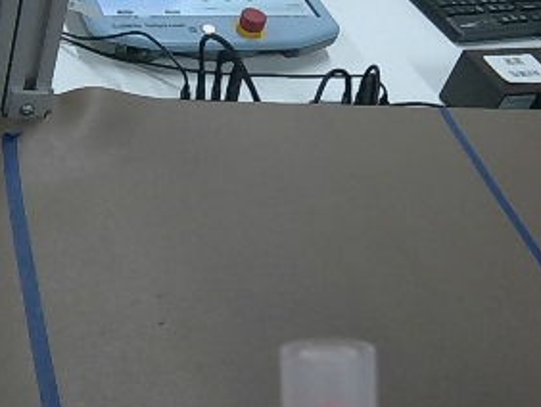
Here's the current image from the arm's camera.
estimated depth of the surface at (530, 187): 78 cm.
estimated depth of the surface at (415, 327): 62 cm.
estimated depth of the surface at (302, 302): 60 cm.
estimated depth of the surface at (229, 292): 59 cm.
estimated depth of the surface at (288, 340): 57 cm.
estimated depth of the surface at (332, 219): 67 cm.
